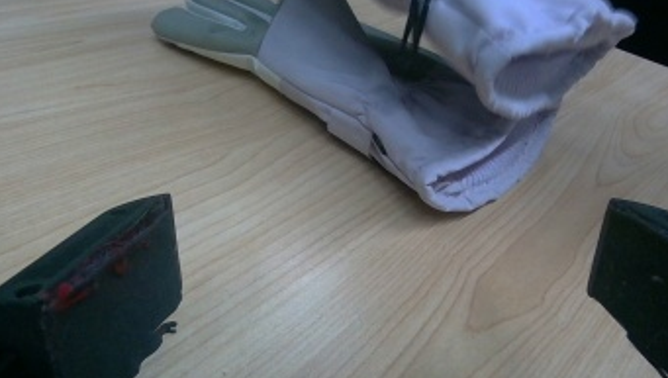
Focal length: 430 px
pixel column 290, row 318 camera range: 13.7 centimeters
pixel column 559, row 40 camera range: 15.8 centimeters
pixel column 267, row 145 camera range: 21.0 centimeters
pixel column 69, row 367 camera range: 5.8 centimeters
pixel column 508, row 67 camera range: 16.1 centimeters
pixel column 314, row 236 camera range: 16.8 centimeters
